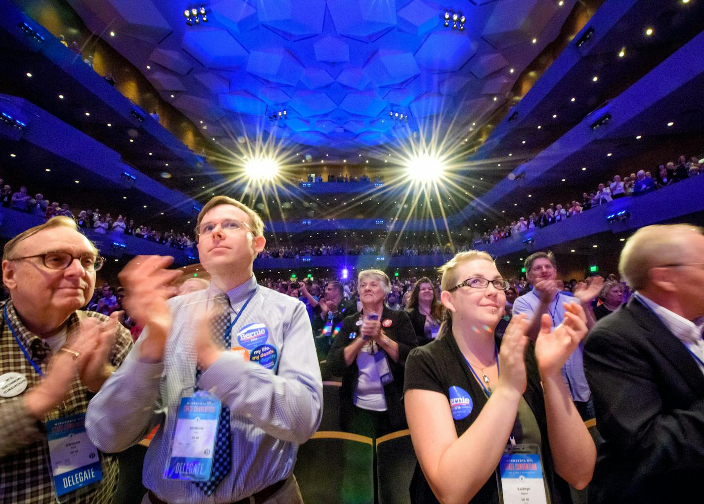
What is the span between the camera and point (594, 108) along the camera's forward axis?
13.9m

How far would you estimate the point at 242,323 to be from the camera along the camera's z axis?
1.31m

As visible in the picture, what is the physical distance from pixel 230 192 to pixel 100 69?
10454mm

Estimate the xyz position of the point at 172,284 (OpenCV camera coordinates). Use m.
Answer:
(-0.71, 0.13, 1.26)

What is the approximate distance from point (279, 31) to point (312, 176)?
12659mm

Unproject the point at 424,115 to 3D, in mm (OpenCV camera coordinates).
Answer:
(4763, -8957, 20969)

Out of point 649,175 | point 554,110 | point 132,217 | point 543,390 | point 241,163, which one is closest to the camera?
point 543,390

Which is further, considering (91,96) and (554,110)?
(554,110)

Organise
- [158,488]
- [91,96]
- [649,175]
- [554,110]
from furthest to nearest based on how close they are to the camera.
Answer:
[554,110] > [91,96] > [649,175] > [158,488]

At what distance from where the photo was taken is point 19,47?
377 inches

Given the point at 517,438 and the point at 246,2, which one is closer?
the point at 517,438

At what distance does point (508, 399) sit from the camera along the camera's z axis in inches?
41.8

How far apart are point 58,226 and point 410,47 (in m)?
17.7

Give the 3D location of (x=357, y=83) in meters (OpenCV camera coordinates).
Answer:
(0.32, -9.38, 17.77)

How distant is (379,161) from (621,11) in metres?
19.4

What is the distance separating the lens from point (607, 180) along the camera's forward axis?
14531mm

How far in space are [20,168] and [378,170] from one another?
2307 cm

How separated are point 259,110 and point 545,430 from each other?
2184 centimetres

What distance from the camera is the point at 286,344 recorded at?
1276 mm

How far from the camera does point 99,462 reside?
1.30 metres

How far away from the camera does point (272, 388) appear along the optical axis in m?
1.01

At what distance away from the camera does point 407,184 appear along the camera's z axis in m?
25.9

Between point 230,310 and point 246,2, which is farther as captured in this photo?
point 246,2
